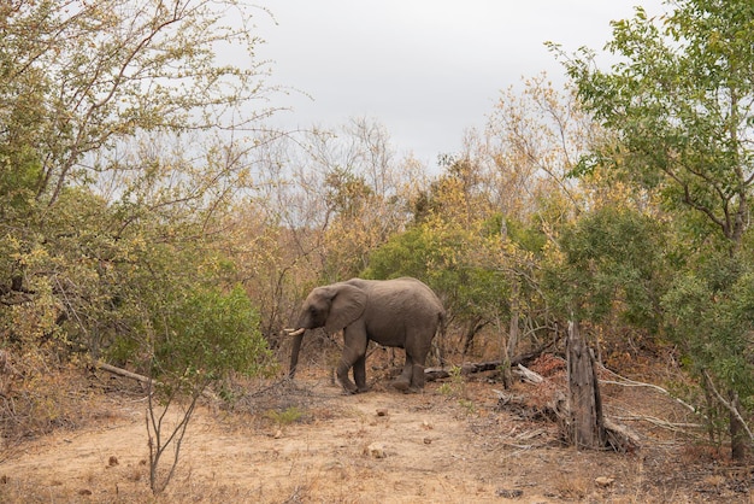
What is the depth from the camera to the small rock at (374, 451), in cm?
986.7
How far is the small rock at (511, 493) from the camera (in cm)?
822.7
